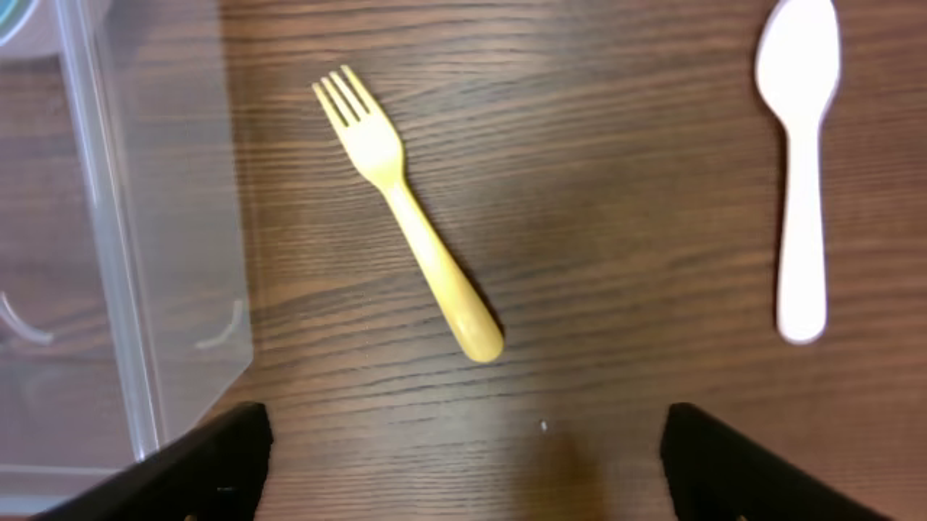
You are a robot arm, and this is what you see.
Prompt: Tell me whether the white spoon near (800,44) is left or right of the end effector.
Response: Looks like right.

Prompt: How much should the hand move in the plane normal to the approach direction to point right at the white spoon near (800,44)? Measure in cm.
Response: It's 14.2 centimeters right and 7.2 centimeters up.

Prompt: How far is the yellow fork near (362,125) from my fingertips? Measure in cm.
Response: I'd put it at 16.9 centimeters.

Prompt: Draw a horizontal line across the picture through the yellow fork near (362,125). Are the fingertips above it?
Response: No.

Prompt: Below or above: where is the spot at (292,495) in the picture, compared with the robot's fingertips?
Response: In the picture, the spot at (292,495) is below the robot's fingertips.

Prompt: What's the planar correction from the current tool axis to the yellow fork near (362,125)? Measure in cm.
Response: Move the gripper 4.7 centimeters left and 3.6 centimeters up.

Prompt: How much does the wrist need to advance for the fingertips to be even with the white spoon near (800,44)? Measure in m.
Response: Around 0.145 meters forward.

